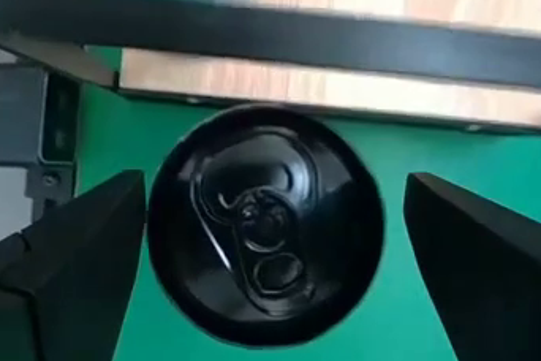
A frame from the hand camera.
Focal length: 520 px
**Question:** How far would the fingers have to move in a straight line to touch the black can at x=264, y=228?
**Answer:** approx. 9 mm

